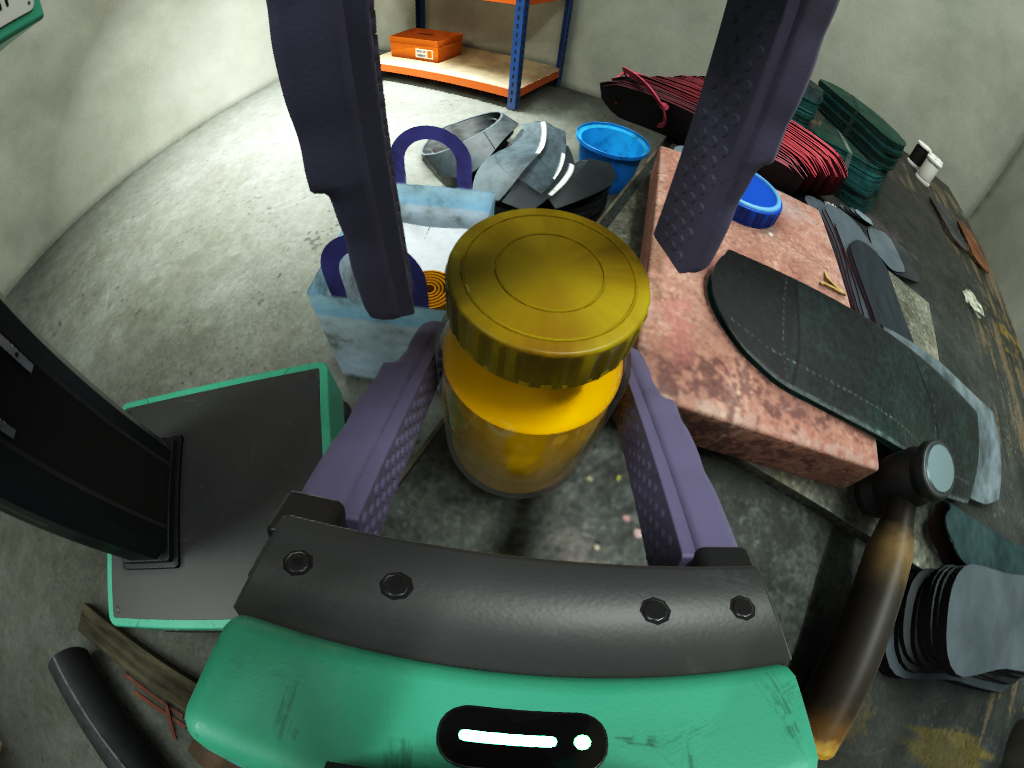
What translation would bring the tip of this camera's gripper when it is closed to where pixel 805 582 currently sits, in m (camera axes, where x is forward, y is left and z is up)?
(0.021, -0.158, -0.124)

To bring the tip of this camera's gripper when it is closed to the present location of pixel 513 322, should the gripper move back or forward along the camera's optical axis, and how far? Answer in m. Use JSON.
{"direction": "back", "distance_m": 0.070}

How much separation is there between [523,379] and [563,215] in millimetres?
51

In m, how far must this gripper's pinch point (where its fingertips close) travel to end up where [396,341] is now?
0.65

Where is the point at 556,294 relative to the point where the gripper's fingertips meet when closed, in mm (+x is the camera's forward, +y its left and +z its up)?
(-65, -4, 10)

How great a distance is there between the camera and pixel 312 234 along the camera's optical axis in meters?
1.14

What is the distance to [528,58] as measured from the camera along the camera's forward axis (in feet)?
5.76

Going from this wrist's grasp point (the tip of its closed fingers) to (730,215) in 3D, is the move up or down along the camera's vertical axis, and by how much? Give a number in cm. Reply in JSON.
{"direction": "up", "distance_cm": 3.0}

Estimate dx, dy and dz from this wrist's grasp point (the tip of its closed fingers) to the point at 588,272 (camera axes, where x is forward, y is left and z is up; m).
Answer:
(-0.060, -0.013, 0.017)

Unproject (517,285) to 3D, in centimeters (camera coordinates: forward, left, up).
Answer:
(10.4, -0.1, 2.4)

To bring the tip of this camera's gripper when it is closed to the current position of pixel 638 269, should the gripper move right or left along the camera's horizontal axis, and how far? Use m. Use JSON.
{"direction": "right", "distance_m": 0.027}

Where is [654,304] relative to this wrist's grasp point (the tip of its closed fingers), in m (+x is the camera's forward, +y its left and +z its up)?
(0.051, -0.068, 0.030)

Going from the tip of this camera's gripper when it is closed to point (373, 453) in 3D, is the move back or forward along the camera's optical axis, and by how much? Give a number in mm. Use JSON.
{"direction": "back", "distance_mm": 74}

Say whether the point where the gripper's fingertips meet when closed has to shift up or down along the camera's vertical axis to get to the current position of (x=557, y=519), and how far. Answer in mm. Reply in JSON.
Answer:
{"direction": "down", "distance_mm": 78}

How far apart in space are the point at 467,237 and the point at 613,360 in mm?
50

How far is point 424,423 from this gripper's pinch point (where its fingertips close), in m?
0.73

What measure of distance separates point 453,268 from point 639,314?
4.7cm

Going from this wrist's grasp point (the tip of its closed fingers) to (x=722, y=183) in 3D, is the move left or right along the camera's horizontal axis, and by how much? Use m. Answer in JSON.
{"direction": "right", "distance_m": 0.041}

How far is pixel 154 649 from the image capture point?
0.56m

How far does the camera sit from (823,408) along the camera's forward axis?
192 mm
